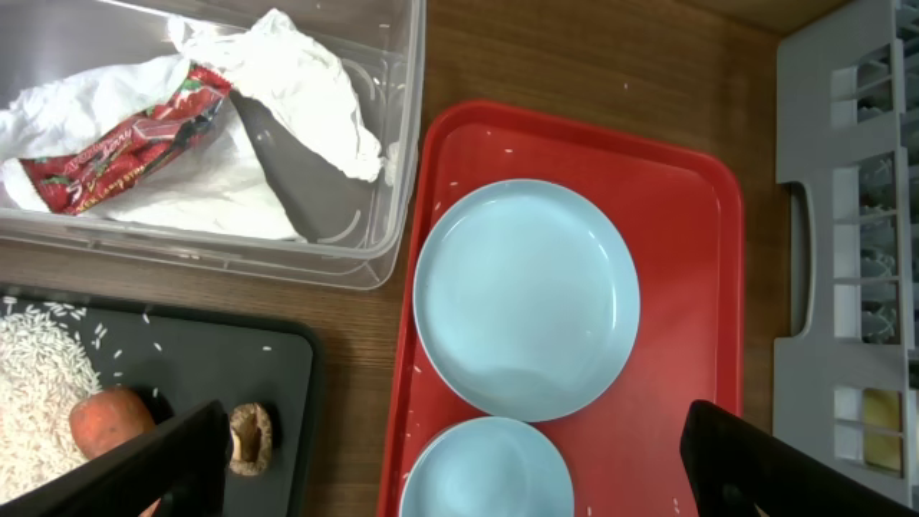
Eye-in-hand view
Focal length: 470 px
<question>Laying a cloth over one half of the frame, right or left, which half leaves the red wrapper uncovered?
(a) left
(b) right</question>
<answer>(b)</answer>
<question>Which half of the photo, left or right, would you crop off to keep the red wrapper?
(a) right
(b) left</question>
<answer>(a)</answer>
